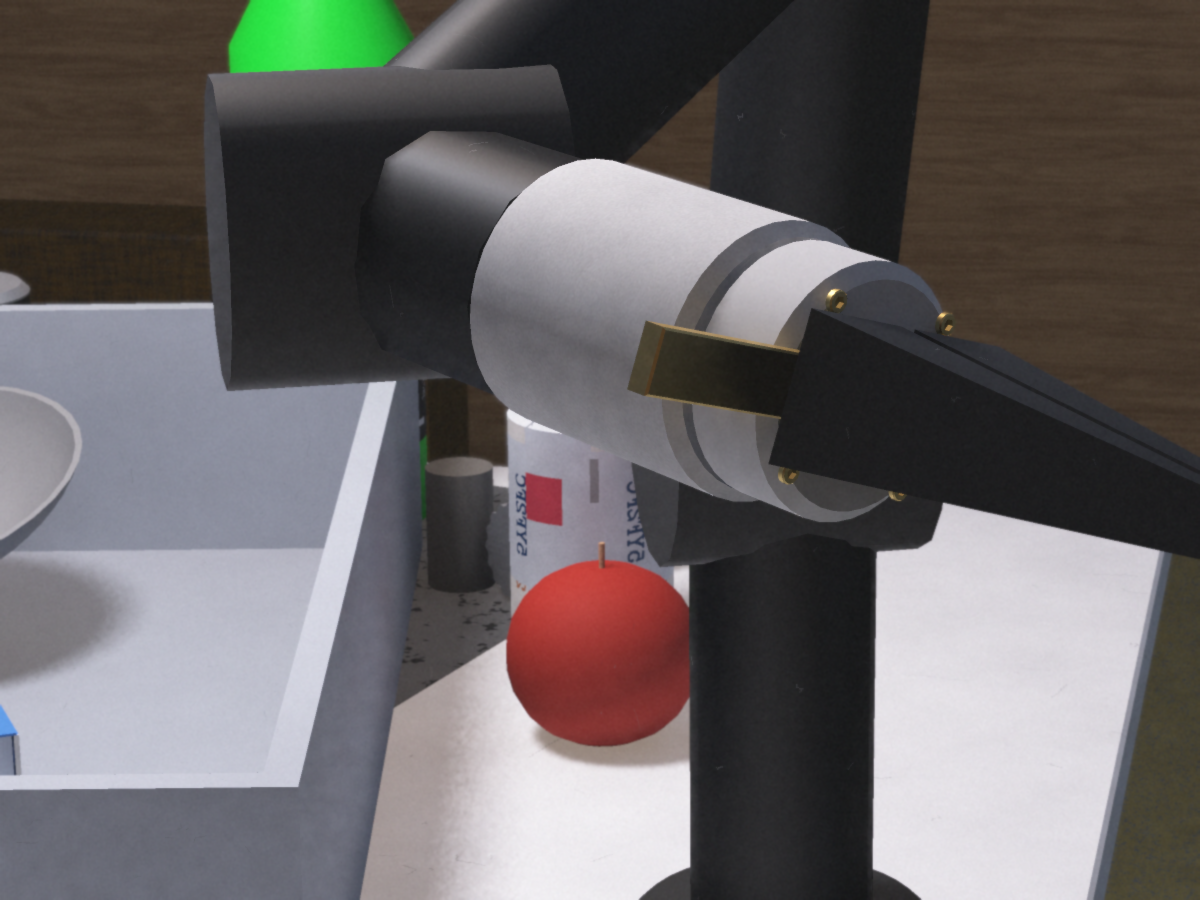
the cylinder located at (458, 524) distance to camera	5 feet
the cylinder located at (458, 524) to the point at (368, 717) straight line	1 foot
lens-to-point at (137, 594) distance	5 feet
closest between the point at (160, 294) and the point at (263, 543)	The point at (263, 543)
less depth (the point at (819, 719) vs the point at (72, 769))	The point at (819, 719)
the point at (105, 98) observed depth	13 feet
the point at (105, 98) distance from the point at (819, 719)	11 feet
